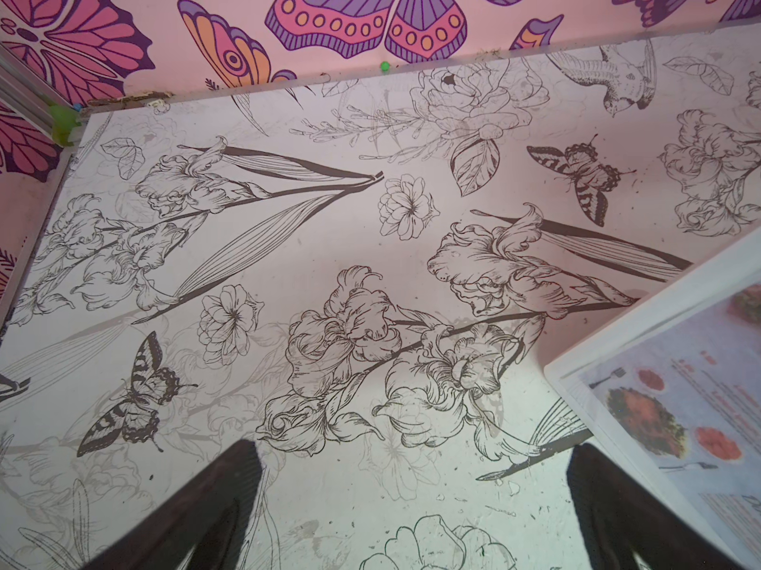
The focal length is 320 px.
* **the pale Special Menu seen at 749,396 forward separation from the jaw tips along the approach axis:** 36 mm
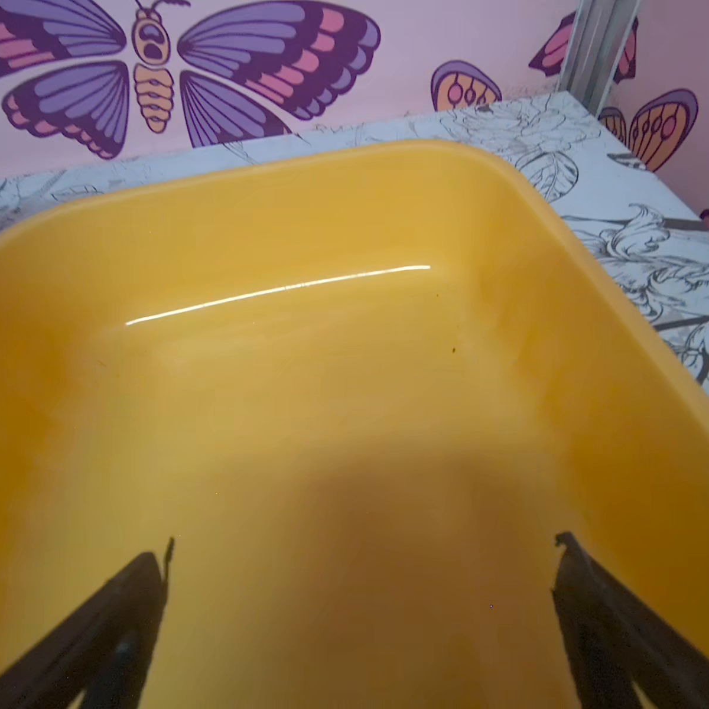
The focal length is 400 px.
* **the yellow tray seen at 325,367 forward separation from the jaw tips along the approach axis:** 118 mm
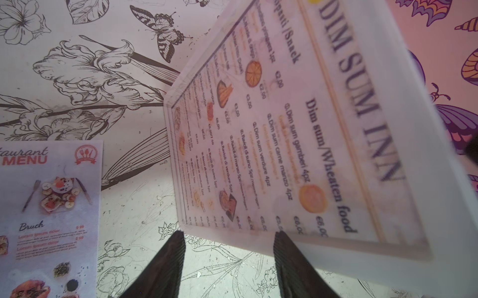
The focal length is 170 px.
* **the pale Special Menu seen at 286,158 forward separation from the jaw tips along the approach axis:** 20 mm
